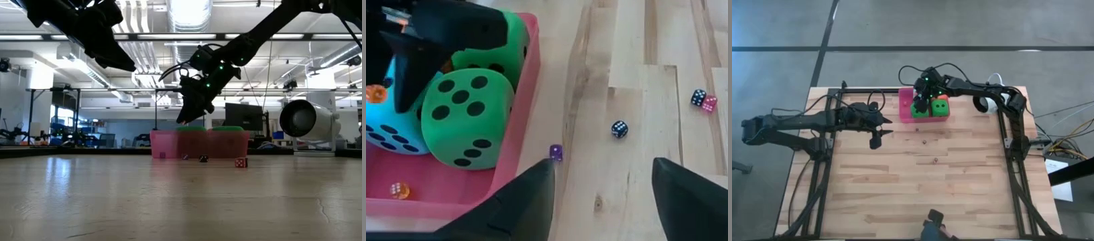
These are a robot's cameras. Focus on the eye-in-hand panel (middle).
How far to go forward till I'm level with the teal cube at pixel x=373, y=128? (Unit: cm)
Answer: 17 centimeters.
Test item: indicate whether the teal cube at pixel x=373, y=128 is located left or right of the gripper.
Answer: Left.
